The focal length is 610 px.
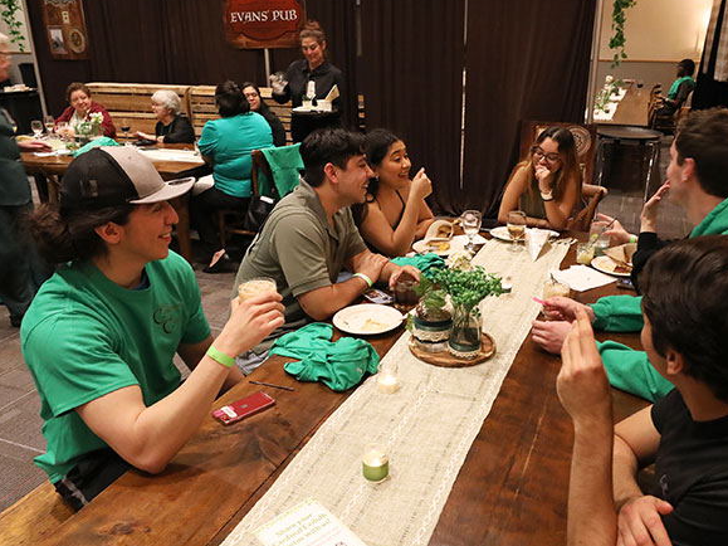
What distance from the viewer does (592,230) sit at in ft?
8.35

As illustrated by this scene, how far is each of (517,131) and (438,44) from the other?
111 cm

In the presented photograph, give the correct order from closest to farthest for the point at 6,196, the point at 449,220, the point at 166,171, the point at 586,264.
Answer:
the point at 586,264 < the point at 449,220 < the point at 6,196 < the point at 166,171

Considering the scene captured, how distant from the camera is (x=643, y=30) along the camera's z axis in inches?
473

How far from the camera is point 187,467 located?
1339 millimetres

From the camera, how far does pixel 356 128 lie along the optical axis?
6513 millimetres

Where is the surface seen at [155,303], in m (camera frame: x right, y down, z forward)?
(-0.56, 0.08, 1.70)

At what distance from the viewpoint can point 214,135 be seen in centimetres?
473

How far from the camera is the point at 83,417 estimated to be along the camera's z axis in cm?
138

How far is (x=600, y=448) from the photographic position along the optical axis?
1.07m

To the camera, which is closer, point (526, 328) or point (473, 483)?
point (473, 483)

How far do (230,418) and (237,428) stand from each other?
0.04 m

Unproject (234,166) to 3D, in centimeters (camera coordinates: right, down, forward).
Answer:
(-99, -82, 478)

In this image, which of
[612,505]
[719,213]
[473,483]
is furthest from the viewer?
[719,213]

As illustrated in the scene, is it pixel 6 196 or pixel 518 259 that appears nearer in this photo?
pixel 518 259

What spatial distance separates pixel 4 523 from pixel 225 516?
69 cm

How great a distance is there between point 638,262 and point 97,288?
5.70ft

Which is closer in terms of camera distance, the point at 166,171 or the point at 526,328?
the point at 526,328

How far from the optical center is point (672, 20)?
38.8 ft

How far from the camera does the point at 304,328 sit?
6.30ft

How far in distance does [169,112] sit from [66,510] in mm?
4609

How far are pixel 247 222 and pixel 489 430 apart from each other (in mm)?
3604

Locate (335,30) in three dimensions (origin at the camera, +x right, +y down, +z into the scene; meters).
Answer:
(-0.28, -2.44, 6.15)
